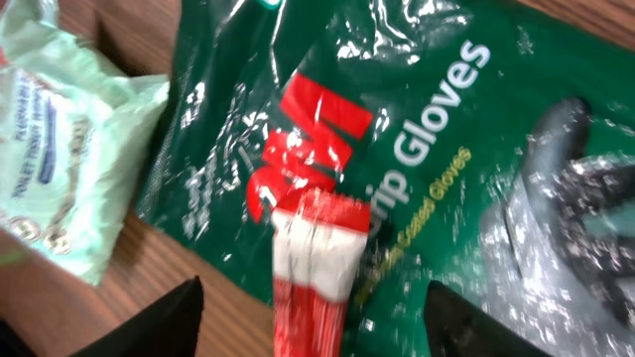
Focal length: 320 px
Shift the hand to face the small red-silver packet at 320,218: how much over and up or down (centimetres)? A rough figure will do. Tell me briefly.
Answer: Jog 0 centimeters to the right and 2 centimeters up.
How far off is the small red-silver packet from whoever took this picture (centimetres)? A rough figure will do. Tell me briefly.
Answer: Approximately 10 centimeters.
To aim at the green pouch at 80,112, must I shift up or down in what my camera sees? Tell me briefly.
Answer: Up.
Estimate depth: the green pouch at 80,112. [centimetres] A rough figure will do. Tell me briefly.
Answer: Roughly 12 centimeters from the viewpoint.
I'm aiming for the green pouch at 80,112: left or right from here? Tell me briefly.
Answer: I'd say left.
